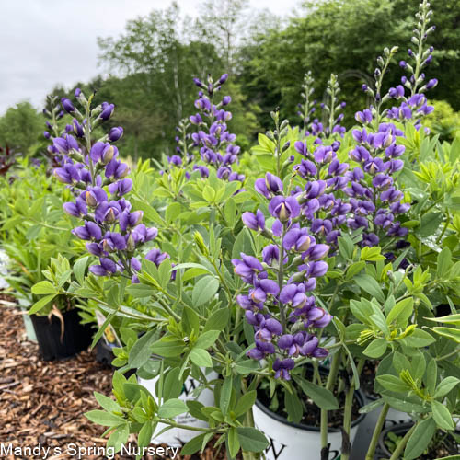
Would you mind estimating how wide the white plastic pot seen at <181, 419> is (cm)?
19.2
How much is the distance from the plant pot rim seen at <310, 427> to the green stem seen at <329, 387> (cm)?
8.5
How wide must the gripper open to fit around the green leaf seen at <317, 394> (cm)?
2.6
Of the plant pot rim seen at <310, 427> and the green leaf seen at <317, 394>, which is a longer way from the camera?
plant pot rim
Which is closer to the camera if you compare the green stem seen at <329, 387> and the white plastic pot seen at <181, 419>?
green stem
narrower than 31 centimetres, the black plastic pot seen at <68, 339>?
yes
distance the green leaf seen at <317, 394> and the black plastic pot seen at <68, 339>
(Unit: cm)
112.3
